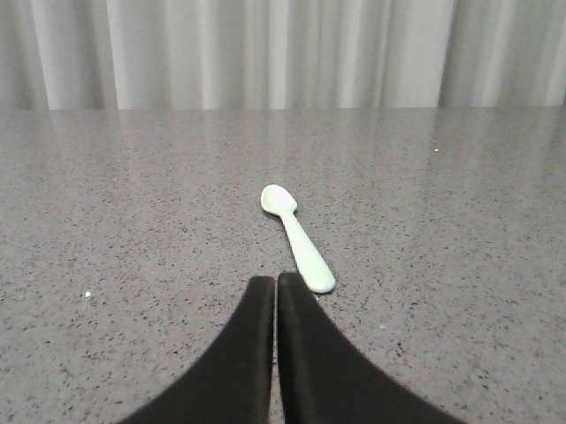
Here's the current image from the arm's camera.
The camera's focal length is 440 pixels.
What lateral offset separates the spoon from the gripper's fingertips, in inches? Should be 0.4 inches to the right.
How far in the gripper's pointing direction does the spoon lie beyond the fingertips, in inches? Approx. 10.5 inches.
